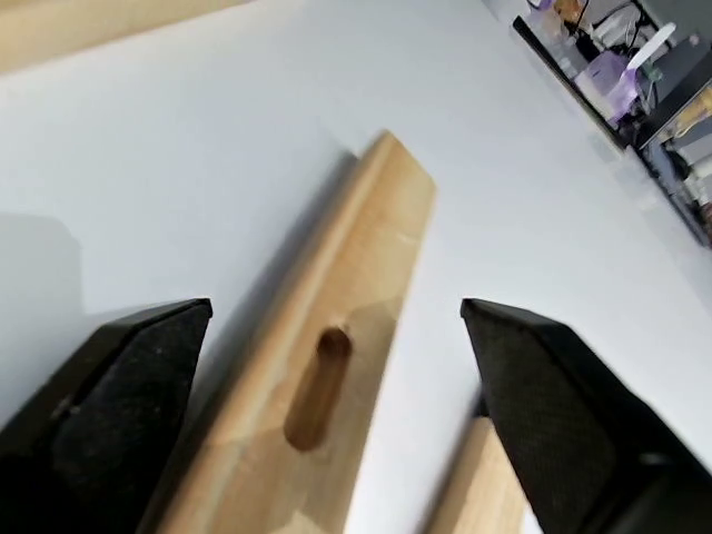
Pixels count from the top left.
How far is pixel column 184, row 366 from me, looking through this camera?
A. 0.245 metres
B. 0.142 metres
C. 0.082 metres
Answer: C
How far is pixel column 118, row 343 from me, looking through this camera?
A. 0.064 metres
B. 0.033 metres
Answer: A
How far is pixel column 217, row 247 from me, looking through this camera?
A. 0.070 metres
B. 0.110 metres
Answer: B
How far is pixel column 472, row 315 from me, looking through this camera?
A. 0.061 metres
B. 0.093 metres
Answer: B
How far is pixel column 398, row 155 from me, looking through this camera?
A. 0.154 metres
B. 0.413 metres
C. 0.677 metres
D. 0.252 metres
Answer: A
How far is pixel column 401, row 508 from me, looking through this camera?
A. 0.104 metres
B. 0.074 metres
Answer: A
